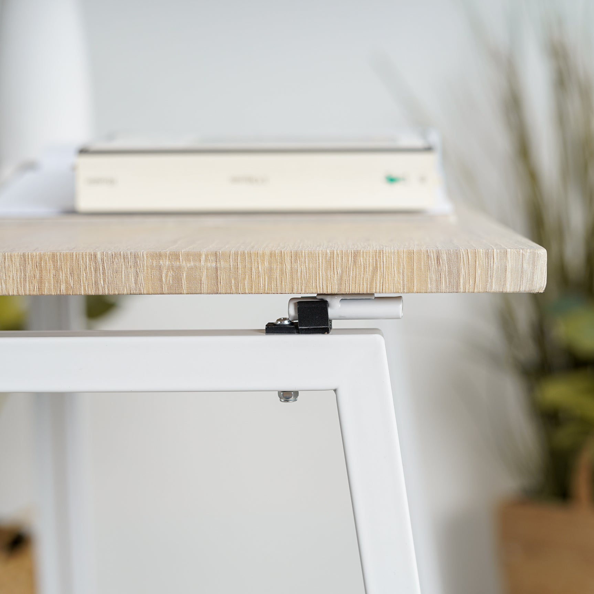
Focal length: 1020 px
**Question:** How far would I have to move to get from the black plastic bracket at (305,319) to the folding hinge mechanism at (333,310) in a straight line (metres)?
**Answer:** 0.015 m

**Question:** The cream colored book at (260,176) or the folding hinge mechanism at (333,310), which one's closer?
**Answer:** The folding hinge mechanism

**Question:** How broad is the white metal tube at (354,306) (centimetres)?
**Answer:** 1.0 cm

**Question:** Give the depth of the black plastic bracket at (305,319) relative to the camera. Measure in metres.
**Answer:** 0.439 m

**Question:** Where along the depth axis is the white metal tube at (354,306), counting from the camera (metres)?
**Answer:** 0.449 m

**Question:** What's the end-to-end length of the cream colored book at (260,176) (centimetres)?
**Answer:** 23.1 cm

